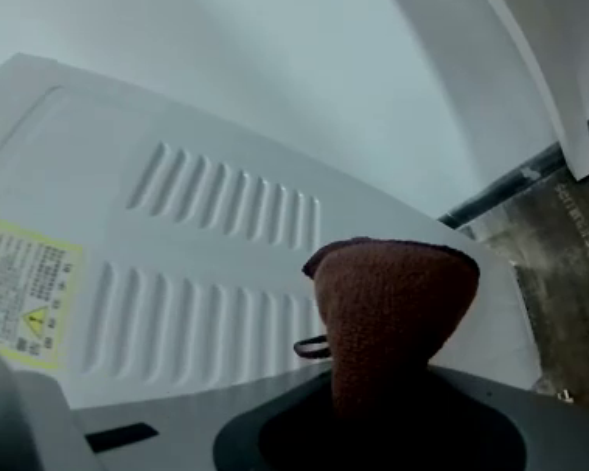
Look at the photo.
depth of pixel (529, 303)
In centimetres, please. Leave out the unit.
31.5
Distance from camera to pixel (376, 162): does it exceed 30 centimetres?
Yes.
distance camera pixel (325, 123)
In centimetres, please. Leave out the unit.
38.3
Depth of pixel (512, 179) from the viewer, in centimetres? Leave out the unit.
36.0
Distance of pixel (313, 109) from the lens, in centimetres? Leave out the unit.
36.4
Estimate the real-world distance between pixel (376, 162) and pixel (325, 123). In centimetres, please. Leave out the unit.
13.1
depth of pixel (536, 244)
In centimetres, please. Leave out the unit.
32.4
